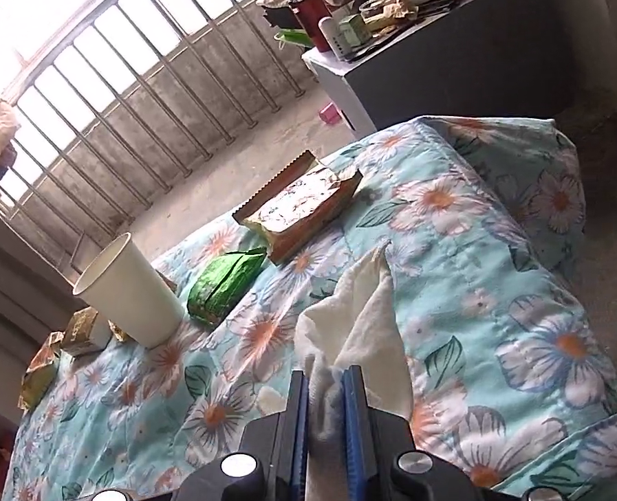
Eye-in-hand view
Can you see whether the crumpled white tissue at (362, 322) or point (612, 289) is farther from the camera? It would be point (612, 289).
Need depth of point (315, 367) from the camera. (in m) Close to 0.120 m.
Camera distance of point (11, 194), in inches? I'd estimate 80.5 in.
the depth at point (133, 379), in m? It's roughly 0.334 m from the lens.
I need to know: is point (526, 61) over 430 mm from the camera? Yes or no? Yes
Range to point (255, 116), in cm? The depth is 221.3 cm.
